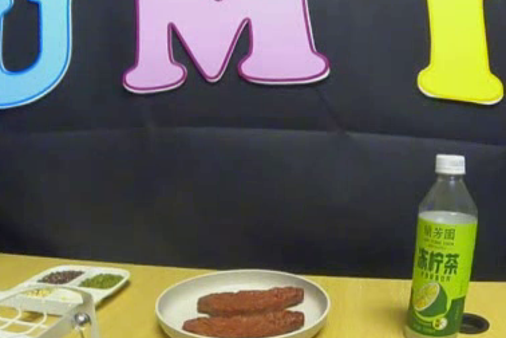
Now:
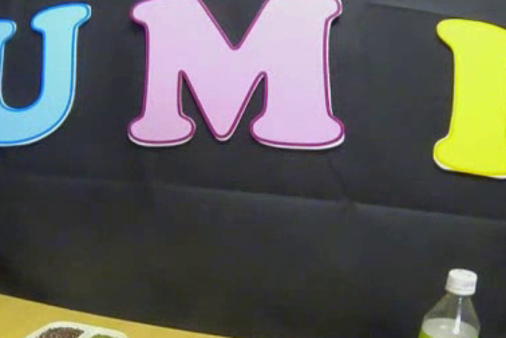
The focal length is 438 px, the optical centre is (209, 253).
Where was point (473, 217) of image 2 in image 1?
[466, 142]
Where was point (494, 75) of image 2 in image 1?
[467, 11]
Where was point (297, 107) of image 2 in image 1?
[282, 47]
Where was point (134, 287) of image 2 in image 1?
[137, 233]
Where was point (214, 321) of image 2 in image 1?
[216, 258]
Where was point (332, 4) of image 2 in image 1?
out of view
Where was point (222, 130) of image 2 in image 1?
[212, 73]
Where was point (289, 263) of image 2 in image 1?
[287, 196]
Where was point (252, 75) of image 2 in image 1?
[237, 22]
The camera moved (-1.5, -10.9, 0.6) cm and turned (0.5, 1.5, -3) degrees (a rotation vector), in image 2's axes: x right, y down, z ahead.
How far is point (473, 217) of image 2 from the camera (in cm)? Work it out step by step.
Same point in image 1: (466, 142)
Lens distortion: too large to triangulate
Depth ≈ 60.5 cm
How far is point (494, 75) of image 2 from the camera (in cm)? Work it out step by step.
Same point in image 1: (467, 11)
Lens distortion: too large to triangulate
Depth ≈ 53.5 cm
